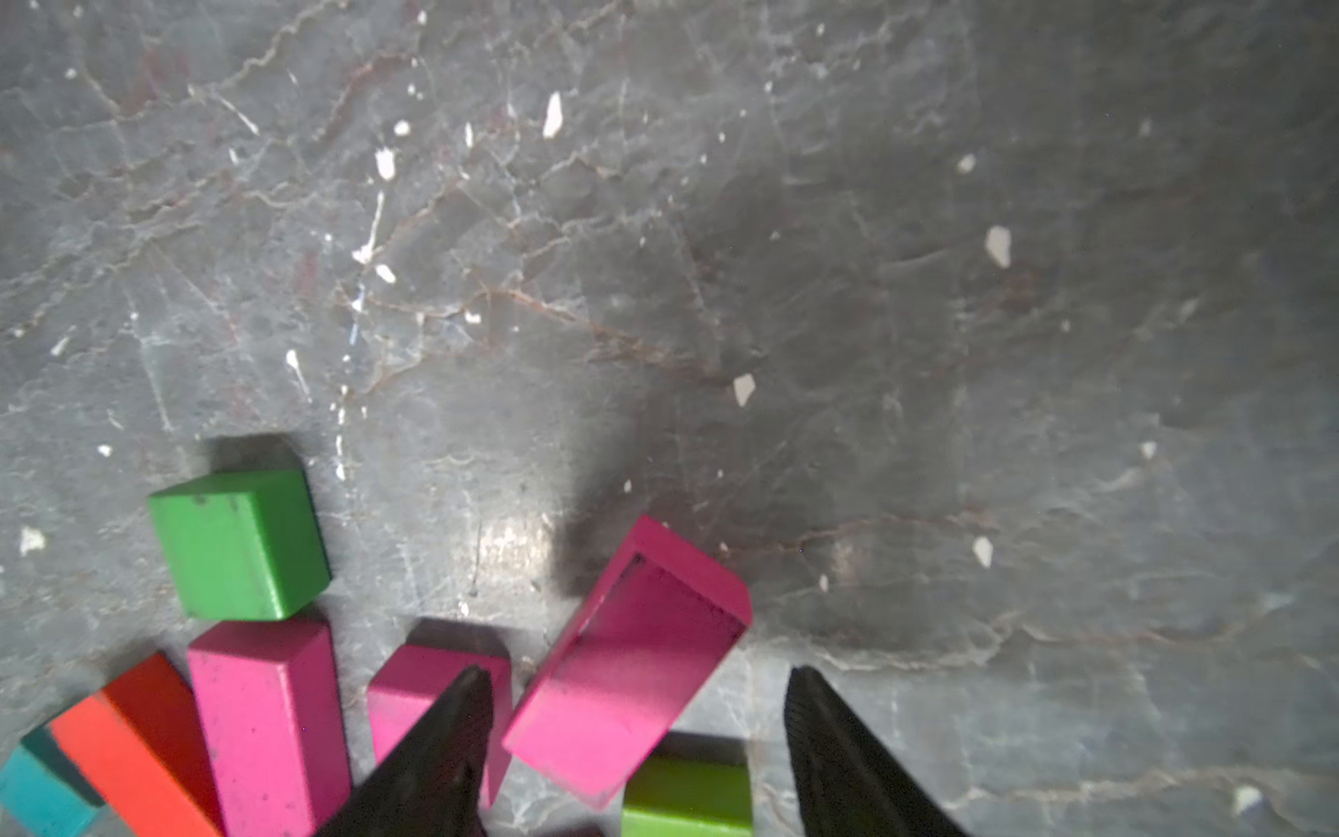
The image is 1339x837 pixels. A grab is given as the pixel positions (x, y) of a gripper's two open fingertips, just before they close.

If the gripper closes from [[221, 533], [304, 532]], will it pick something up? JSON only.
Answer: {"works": false, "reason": "too_narrow"}

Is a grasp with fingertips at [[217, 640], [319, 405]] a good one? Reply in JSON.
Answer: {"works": false, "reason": "blocked"}

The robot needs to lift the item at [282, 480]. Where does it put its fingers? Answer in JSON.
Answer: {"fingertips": [[137, 529], [403, 539]]}

